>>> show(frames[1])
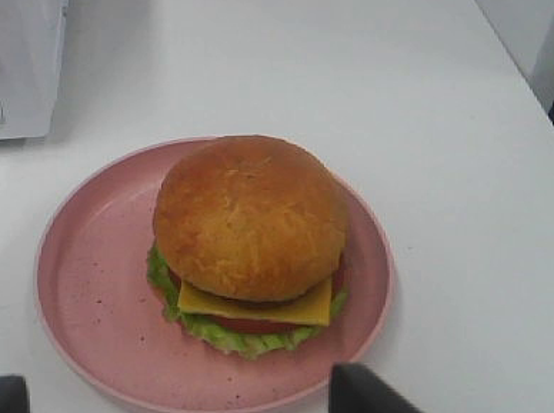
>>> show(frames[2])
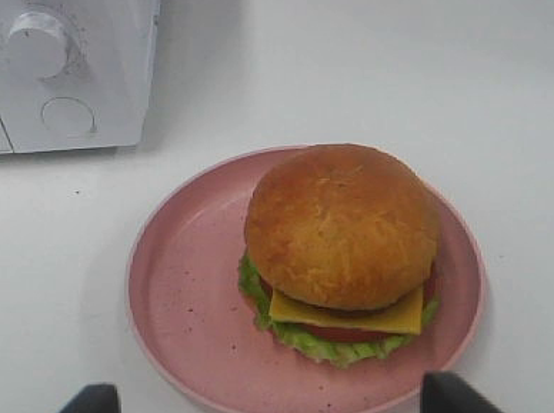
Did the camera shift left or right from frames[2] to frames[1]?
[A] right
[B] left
[A] right
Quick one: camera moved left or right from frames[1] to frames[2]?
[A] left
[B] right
[A] left
